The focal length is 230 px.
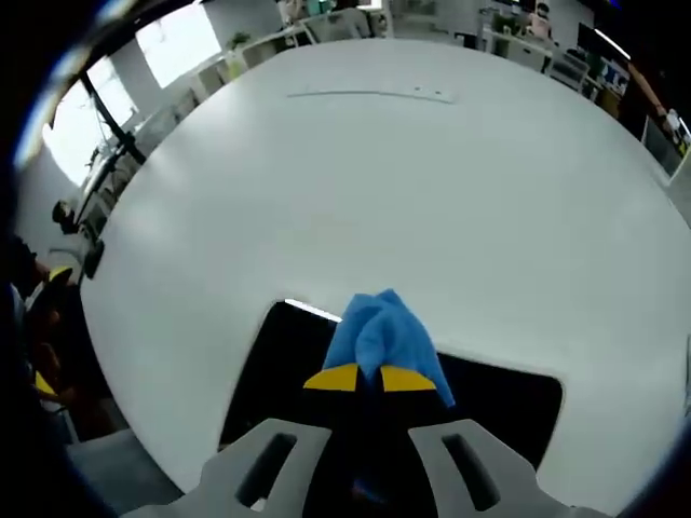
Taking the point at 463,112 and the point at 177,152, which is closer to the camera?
the point at 463,112

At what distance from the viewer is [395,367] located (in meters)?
0.104

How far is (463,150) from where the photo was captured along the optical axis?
0.205 m

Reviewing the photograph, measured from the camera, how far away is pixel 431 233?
0.168 meters

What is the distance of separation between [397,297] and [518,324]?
0.310 ft

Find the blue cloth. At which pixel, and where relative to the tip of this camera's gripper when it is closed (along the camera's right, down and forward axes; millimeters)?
[381, 329], offset (1, -20, -10)

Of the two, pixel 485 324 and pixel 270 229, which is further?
pixel 270 229

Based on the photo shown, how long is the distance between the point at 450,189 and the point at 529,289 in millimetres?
109

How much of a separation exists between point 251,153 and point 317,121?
9.9 centimetres

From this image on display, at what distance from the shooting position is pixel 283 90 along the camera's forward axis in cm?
35.0

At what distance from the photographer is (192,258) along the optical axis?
0.629ft

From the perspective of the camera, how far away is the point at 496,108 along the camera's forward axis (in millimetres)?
246

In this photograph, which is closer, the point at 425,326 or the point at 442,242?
the point at 425,326

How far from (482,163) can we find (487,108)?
0.520 feet

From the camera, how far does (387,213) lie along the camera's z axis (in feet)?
0.592

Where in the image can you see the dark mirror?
[271, 379]

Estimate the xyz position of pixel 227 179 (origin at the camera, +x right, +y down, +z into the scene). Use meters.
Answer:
(-0.162, -0.105, 0.235)

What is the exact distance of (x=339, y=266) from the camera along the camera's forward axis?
166 millimetres

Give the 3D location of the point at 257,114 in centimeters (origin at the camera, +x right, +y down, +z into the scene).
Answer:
(-17.6, -26.2, 30.9)
